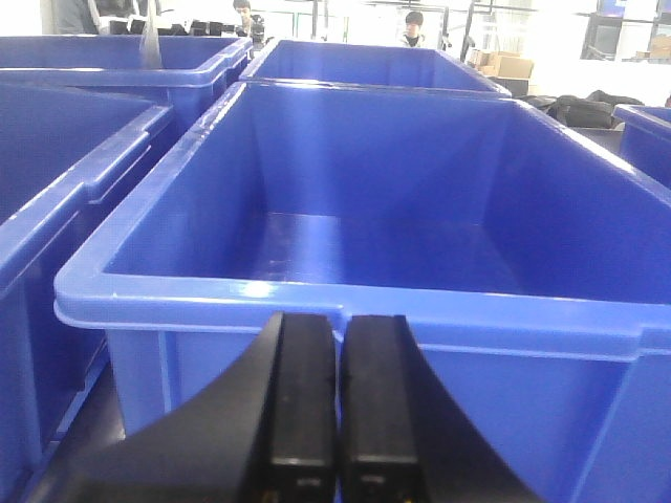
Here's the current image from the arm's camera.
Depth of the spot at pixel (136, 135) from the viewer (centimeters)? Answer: Its depth is about 41.8 cm.
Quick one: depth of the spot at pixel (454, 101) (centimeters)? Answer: Its depth is about 63.0 cm.
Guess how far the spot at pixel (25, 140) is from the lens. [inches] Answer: 20.8 in, roughly.
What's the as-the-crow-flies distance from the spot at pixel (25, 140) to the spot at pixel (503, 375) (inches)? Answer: About 19.9 in, straight-line.
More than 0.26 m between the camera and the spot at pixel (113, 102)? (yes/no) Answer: Yes
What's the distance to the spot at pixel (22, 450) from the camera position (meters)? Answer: 0.293 m from the camera.
